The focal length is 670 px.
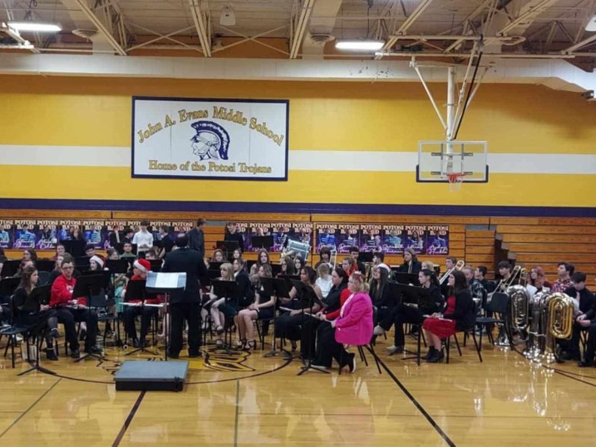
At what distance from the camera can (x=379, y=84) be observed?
19963 mm

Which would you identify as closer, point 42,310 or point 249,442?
point 249,442

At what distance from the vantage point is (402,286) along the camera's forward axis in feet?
32.9

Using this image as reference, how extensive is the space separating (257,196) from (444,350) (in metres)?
9.63

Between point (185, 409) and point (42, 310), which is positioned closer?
point (185, 409)

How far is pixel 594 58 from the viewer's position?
20.2m

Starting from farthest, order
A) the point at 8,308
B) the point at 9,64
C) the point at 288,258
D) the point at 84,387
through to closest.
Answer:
the point at 9,64 > the point at 288,258 > the point at 8,308 > the point at 84,387

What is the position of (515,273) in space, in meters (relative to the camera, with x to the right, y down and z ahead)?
(4.39, 1.01, 14.07)

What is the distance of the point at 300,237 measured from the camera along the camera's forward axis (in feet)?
63.8

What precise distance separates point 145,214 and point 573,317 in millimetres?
12225

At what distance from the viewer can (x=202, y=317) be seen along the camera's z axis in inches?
465

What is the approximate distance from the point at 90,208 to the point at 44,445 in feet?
44.9

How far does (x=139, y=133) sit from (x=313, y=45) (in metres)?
5.58

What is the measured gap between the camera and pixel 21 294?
930 cm

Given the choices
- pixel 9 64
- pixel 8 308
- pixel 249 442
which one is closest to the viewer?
pixel 249 442

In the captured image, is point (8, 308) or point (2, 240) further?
point (2, 240)

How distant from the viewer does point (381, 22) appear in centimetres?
1736

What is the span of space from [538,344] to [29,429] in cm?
801

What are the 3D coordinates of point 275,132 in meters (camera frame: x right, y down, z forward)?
(-0.67, -2.66, 19.64)

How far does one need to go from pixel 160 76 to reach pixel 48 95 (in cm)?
353

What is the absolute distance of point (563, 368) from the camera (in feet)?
33.8

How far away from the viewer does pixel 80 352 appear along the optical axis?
1008 centimetres

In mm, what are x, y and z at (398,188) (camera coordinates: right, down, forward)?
(2929, -1021, 20087)
